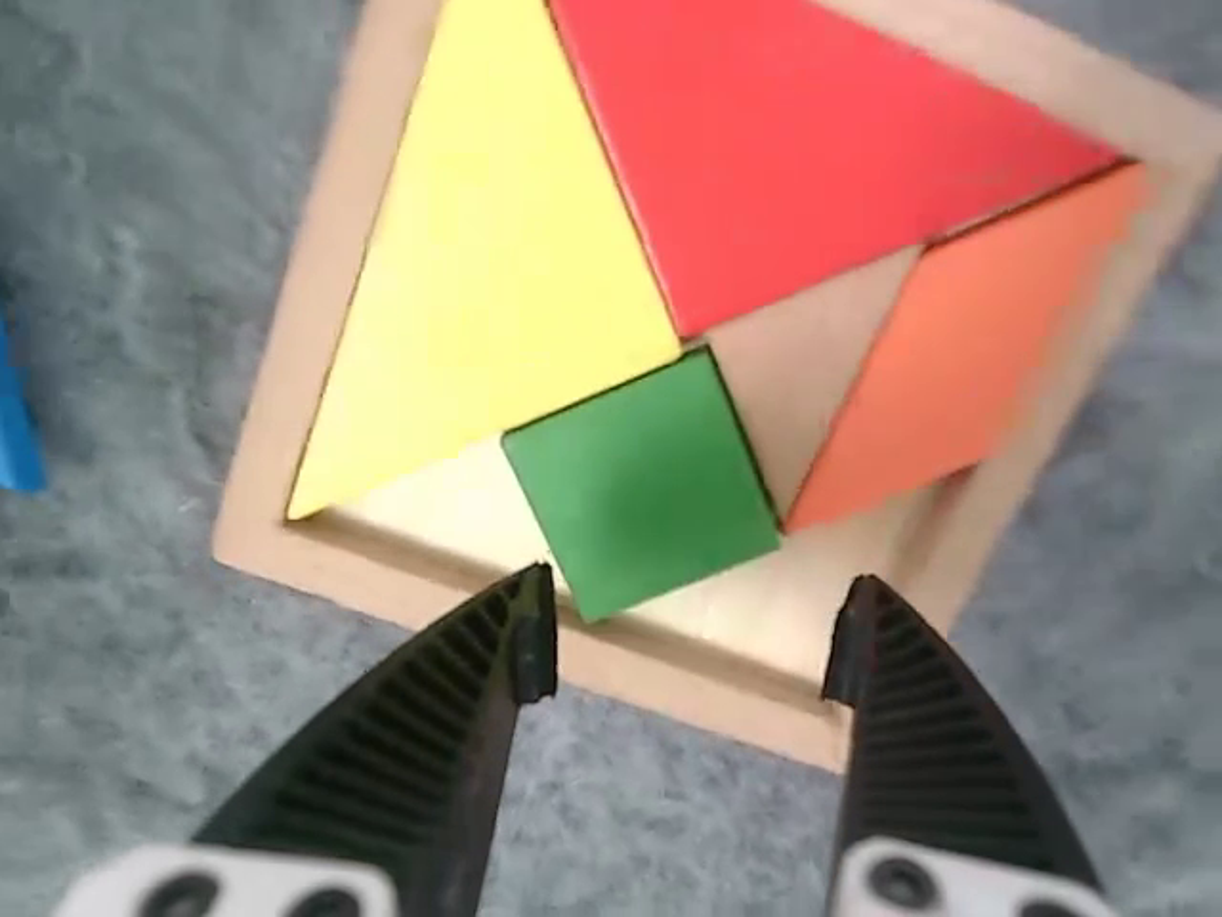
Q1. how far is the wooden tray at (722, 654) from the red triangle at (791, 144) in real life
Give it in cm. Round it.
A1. 9cm

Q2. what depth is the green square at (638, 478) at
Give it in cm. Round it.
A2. 14cm

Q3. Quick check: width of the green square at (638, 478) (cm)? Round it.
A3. 4cm

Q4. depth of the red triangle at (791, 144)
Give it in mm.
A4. 128mm

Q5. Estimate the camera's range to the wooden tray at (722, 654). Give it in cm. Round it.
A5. 16cm

